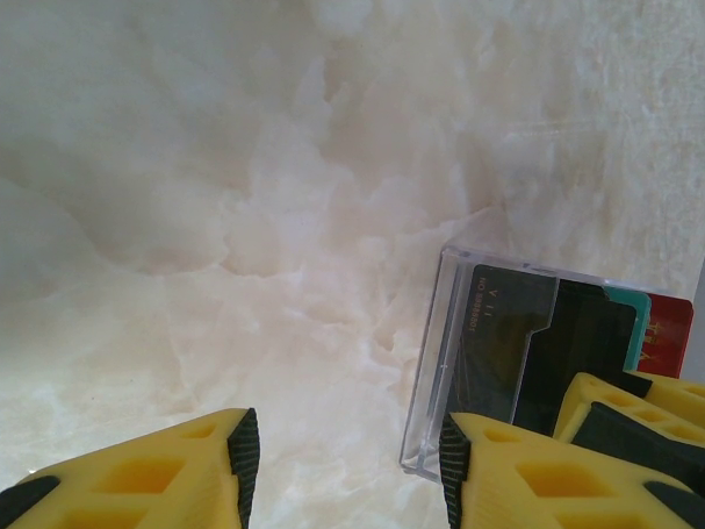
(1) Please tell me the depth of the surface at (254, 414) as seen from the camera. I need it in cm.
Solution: around 9.1 centimeters
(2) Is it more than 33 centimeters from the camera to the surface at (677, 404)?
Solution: no
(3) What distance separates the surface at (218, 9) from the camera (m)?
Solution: around 0.123 meters
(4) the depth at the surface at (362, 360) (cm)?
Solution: around 18.2 centimeters
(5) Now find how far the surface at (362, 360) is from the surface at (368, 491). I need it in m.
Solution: around 0.063 meters
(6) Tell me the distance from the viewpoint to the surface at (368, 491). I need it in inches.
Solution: around 7.8 inches
